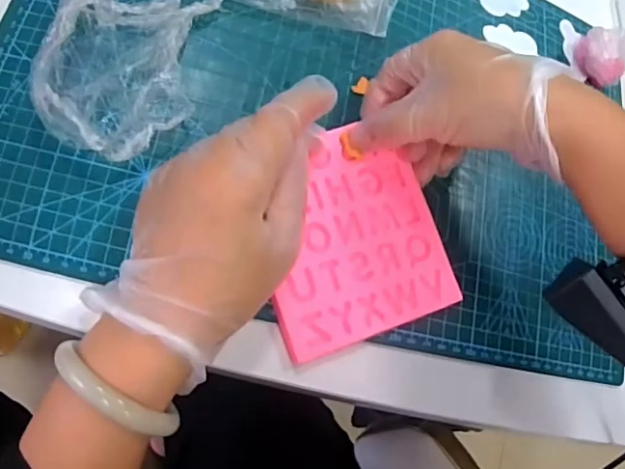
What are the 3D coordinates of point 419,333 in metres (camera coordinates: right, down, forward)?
(0.060, 0.056, 0.328)

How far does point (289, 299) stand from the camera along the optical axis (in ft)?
0.997

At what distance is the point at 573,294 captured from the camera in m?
0.279

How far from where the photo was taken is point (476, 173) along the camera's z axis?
0.368m

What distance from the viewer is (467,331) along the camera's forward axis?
0.338m

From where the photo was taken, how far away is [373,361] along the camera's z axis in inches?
12.46

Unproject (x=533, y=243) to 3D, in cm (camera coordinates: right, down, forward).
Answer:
(14.4, 0.5, 37.0)

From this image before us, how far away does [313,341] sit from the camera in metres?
0.303

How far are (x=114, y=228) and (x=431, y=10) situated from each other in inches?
10.21

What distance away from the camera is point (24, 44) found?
29.9 centimetres

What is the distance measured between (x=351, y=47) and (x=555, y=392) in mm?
258

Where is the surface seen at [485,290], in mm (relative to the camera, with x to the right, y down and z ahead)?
(105, 34, 350)

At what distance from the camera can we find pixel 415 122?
0.303m

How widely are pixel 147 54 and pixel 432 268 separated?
20.2cm

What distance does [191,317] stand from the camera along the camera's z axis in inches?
9.49
